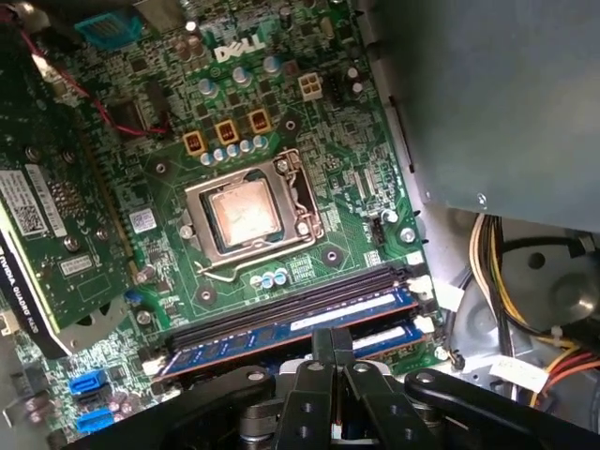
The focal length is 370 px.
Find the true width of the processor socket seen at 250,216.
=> 5.1 centimeters
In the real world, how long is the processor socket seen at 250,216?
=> 7.3 centimeters
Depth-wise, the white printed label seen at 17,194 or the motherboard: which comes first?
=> the white printed label
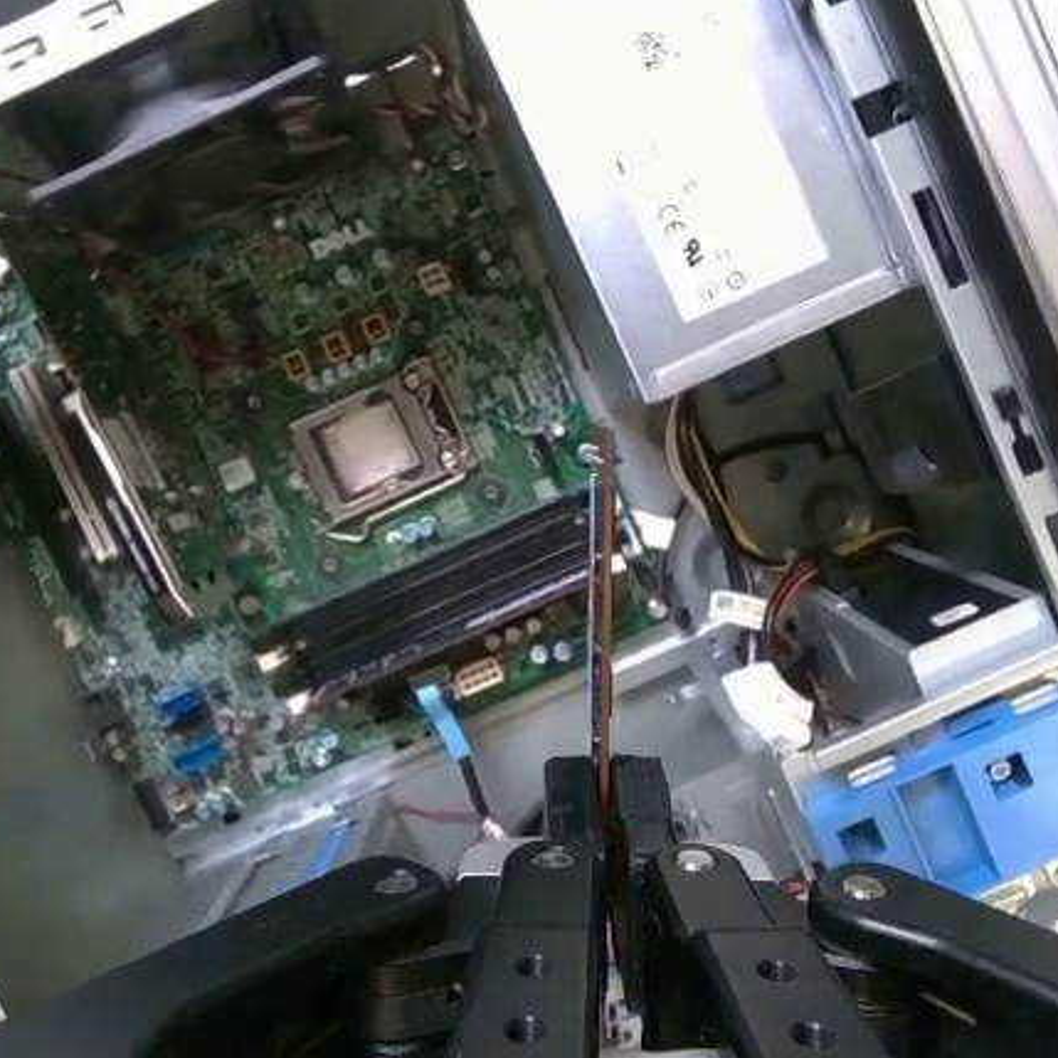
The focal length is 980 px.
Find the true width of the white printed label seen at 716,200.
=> 4.2 centimeters
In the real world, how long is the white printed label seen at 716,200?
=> 7.5 centimeters
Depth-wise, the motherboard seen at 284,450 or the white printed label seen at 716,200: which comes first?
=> the white printed label
